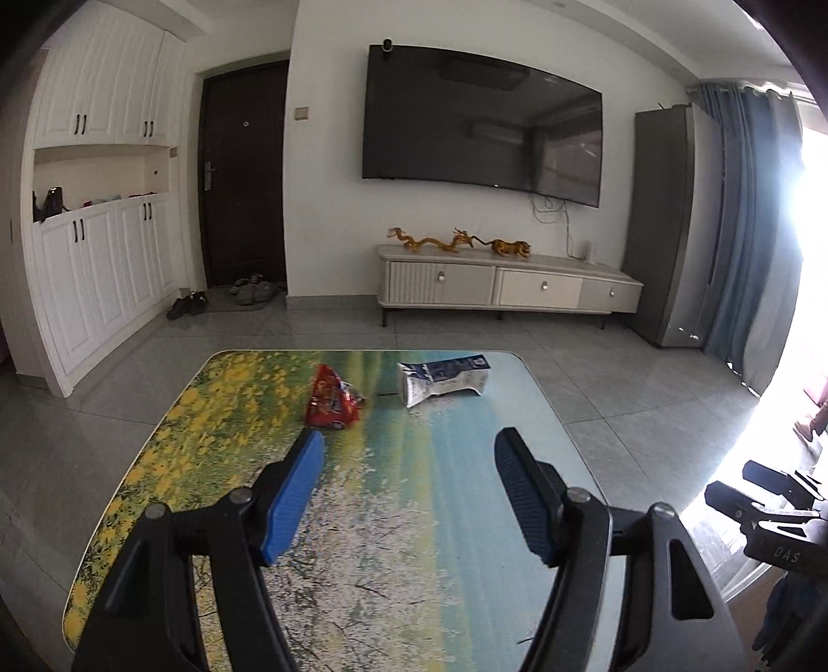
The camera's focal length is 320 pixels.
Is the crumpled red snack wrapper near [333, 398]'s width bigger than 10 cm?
Nope
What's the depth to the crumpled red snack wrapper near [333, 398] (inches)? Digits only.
15
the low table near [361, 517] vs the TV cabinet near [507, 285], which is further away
TV cabinet
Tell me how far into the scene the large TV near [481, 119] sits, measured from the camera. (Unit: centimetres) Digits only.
145
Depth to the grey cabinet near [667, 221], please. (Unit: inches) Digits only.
57
